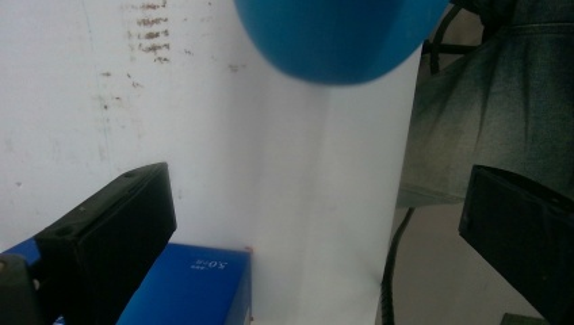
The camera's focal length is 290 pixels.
What's the depth to the small blue box at [196, 285]?
1. 127.7 cm
2. 58.7 cm
3. 27.0 cm
3.
The spot at [465, 179] — depth?
1. 82.1 cm
2. 39.0 cm
2.
Where along the depth axis is the spot at [520, 38], counting from the camera?
1. 68.9 cm
2. 35.8 cm
2.
How far is the small blue box at [196, 285] to the spot at [404, 263]?
1. 71.7 cm
2. 144.2 cm
3. 101.7 cm
3.
Calculate the distance from the spot at [465, 179] to the spot at [452, 160].
1. 1.6 cm
2. 6.5 cm
3. 3.2 cm
4. 13.1 cm
3.
Estimate how far from the lens the spot at [186, 141] is.
1. 29.3 cm
2. 46.1 cm
3. 18.7 cm
4. 11.9 cm
1.
Please report the distance between the lens and the spot at [404, 263].
1. 110.1 cm
2. 240.3 cm
3. 524.4 cm
4. 50.4 cm
1.
Is the separation between the spot at [446, 117] and the camera under 80 cm?
1. No
2. Yes
2.
